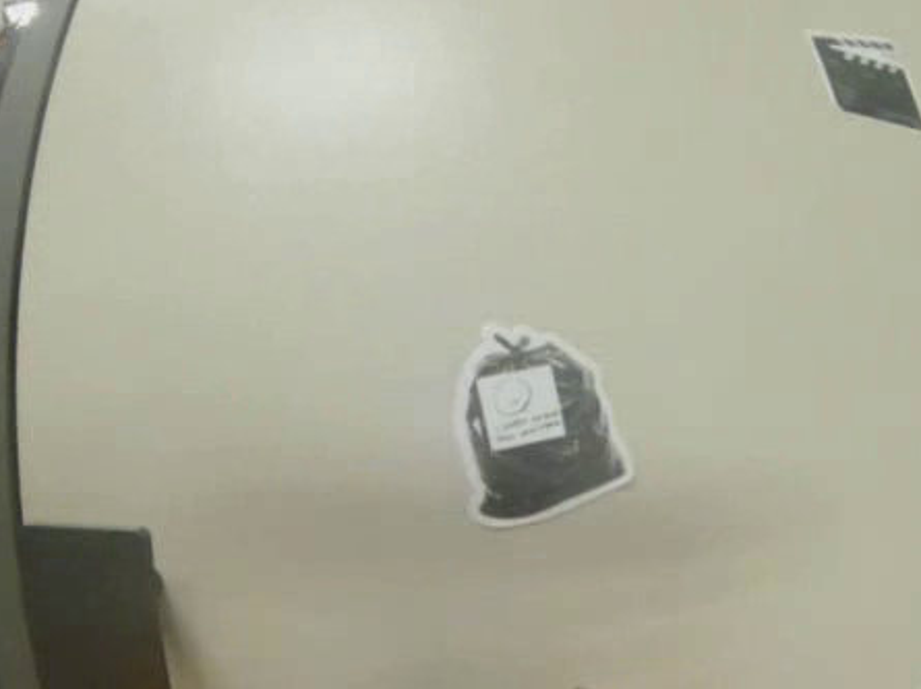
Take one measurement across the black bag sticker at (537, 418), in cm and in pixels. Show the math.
True span ≈ 3.0 cm
Edge pixels: (456, 434), (606, 405)
Apparent span = sqrt((606 - 456)^2 + (434 - 405)^2) = 153 px
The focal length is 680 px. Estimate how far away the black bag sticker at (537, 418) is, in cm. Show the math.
Depth = focal length * true span / apparent span = 680 * 3.0 / 153 = 13.3 cm
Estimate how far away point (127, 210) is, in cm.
13.2
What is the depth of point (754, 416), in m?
0.130
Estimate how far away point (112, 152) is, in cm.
13.2
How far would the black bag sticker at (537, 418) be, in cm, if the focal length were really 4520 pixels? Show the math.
Depth = focal length * true span / apparent span = 4520 * 3.0 / 153 = 88.6 cm
